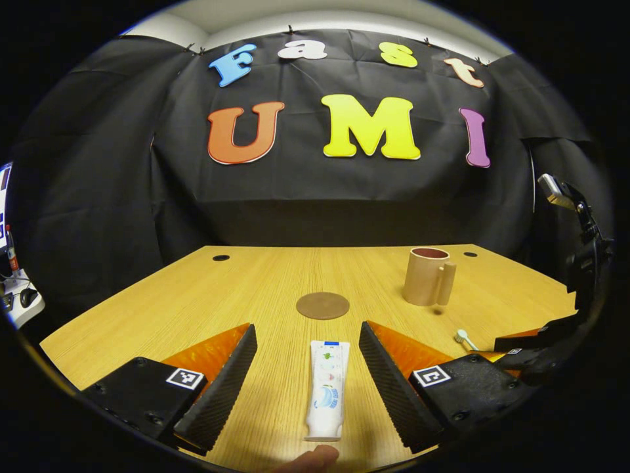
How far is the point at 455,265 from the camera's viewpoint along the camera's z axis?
0.255 metres

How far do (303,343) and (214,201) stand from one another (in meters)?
0.587

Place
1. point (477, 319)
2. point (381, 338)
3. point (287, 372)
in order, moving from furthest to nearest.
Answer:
point (477, 319) > point (287, 372) > point (381, 338)

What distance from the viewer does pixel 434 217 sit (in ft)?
2.170

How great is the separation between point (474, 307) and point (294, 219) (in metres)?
0.559

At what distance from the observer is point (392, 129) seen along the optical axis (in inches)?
24.17

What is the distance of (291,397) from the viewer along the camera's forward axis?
0.144 meters

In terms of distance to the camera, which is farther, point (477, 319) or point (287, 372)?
point (477, 319)

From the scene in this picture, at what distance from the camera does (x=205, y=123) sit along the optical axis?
23.05 inches

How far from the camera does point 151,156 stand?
1.821 ft

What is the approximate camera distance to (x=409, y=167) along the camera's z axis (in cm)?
63.8

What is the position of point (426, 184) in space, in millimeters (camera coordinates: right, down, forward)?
(390, -205, 638)

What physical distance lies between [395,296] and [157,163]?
87.8 centimetres

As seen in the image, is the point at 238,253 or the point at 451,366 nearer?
the point at 451,366

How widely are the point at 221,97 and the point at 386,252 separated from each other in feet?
2.861

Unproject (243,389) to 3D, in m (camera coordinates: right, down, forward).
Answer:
(-0.070, 0.173, 0.147)

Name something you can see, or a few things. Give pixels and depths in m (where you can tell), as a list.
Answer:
- wooden desk (207, 295): 0.339 m
- cup (428, 284): 0.296 m
- coaster (323, 305): 0.324 m
- mouse (23, 299)
- white toothpaste tube (326, 391)

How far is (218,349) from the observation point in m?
0.098
